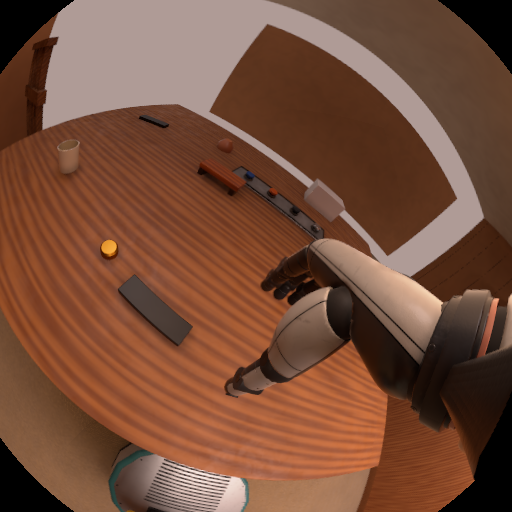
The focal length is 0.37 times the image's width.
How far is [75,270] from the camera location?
26.1 centimetres

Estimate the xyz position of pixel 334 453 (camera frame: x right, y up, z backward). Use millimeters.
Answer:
(221, -556, -287)

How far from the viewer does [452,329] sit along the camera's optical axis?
3.6cm

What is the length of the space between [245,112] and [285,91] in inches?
42.84

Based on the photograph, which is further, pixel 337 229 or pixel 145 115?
pixel 337 229

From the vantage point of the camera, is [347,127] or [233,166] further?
[347,127]

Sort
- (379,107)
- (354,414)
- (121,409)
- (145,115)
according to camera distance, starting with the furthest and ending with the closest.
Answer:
(379,107) → (145,115) → (354,414) → (121,409)

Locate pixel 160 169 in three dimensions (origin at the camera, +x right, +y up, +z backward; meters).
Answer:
(-0.336, 0.304, -0.559)

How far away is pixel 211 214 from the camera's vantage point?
0.568m

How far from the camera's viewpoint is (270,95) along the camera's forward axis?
3.185m

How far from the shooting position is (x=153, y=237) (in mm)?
414

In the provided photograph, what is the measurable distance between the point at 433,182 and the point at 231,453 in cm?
568.4

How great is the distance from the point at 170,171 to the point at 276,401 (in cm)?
76.0

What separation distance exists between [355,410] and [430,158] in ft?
17.238

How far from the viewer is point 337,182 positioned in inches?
158.91

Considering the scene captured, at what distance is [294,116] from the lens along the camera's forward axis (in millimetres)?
3376

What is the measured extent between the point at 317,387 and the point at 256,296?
0.310 meters

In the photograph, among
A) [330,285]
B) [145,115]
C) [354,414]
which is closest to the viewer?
[330,285]

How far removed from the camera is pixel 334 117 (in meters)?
3.104

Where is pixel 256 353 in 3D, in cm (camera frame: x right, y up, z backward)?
(0.1, -22.1, -39.0)

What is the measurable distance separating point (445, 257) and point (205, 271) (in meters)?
4.617

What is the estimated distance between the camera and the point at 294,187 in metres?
1.096

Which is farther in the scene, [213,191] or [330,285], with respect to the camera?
[213,191]
